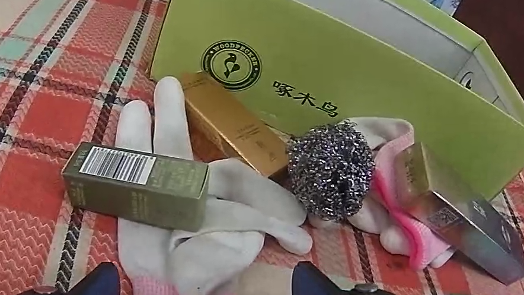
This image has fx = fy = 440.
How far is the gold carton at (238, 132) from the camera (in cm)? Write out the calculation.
True size ≈ 7.6 cm
Edges: (181, 83), (283, 171)
Size in the image = √((283 − 181)² + (171 − 83)²) = 135 px
Depth = focal length × true size / size in the image = 440 × 7.6 / 135 = 24.8 cm
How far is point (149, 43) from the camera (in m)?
0.311
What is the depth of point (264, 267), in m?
0.208
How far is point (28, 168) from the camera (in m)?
0.201
